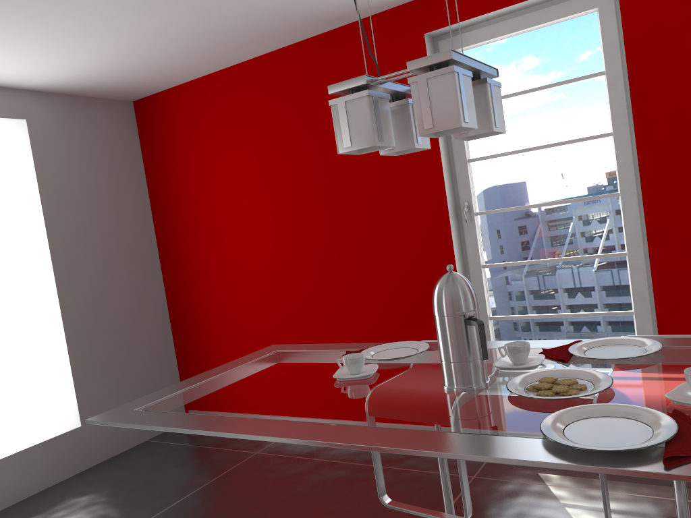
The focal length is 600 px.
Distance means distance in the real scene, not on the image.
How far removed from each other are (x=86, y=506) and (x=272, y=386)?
8.22ft

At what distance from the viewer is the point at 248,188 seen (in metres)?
4.21

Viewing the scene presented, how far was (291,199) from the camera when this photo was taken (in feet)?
13.2

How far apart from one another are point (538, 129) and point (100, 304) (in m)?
3.18

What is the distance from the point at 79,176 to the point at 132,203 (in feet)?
1.54

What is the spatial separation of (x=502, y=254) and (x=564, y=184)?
20.4 inches

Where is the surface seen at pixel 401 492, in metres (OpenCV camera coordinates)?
(0.29, 1.20, 3.09)

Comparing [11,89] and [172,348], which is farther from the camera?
[172,348]

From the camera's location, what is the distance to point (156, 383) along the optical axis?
466cm

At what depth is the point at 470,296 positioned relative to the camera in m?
1.36

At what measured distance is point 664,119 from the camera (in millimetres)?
2812

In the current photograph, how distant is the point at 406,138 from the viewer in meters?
1.48

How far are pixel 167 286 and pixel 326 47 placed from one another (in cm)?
228

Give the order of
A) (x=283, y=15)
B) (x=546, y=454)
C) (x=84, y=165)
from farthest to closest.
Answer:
(x=84, y=165) → (x=283, y=15) → (x=546, y=454)

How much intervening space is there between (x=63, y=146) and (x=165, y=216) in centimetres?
88

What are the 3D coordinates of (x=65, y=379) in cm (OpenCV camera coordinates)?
(-194, 83, 413)

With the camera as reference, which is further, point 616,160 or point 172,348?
point 172,348

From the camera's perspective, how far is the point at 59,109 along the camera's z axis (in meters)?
4.18

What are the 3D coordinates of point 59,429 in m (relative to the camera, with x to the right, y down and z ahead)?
(-1.96, 1.17, 4.10)

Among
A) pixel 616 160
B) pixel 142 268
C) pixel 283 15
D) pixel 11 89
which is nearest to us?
pixel 616 160

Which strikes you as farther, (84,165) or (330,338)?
(84,165)

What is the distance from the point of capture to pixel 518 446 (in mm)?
1018

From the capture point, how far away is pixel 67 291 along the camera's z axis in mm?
4112
